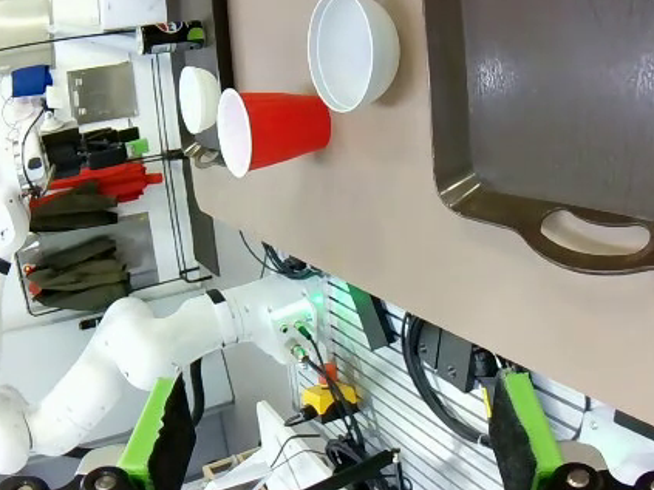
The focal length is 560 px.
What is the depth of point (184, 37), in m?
0.882
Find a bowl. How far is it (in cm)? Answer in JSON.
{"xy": [354, 53], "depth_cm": 53.9}
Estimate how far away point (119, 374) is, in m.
0.935
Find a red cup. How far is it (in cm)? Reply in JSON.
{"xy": [266, 130], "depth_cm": 57.1}
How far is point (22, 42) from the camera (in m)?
3.314
